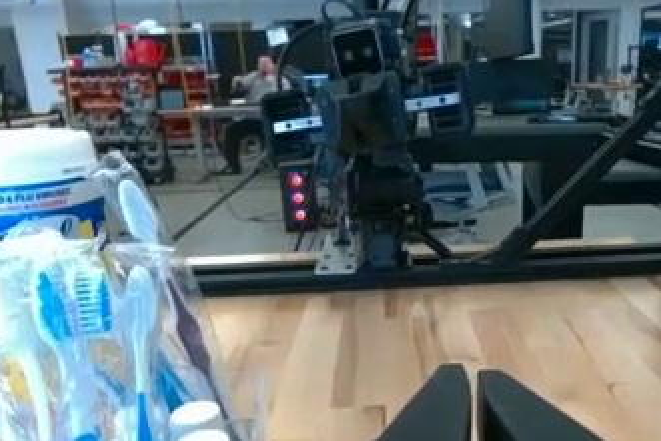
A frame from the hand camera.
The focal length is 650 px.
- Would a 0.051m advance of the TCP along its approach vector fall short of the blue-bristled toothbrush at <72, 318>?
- Yep.
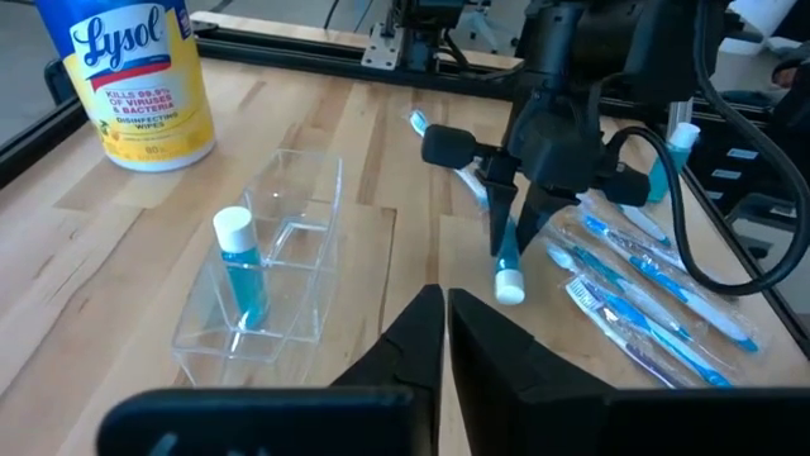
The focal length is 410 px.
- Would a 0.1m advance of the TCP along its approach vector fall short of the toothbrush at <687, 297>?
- Yep.
